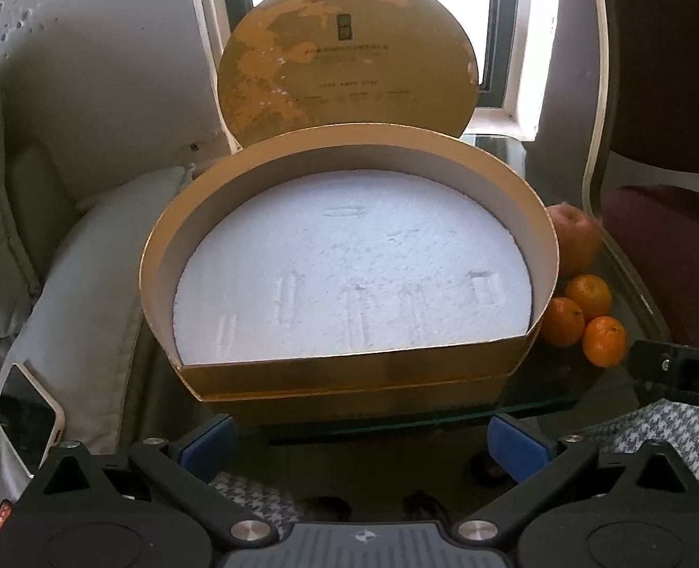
From the viewpoint of this shot, is pixel (408,292) under 50 cm away? -> Yep.
For this image, determine the depth of pixel (579,122). -> 49.7 cm.
Which of pixel (485,118) and pixel (450,252) is at the front, depth-wise? -> Pixel (450,252).
Give the depth of pixel (218,351) relative to the camera. -> 31.3 cm.
How far from the camera would you say pixel (234,24) is? -> 54.3 cm.
Kindly provide the distance between pixel (485,118) and pixel (234,24). -> 48.6 cm.
What's the depth of pixel (332,303) in this frame? -> 33.7 cm.
